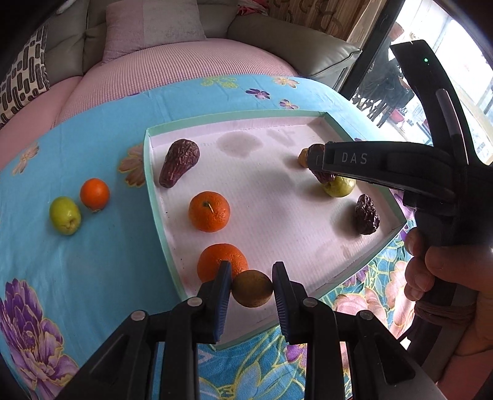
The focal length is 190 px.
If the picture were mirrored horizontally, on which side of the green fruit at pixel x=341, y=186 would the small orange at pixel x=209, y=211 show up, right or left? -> right
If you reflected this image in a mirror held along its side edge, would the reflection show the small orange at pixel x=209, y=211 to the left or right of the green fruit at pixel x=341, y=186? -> right
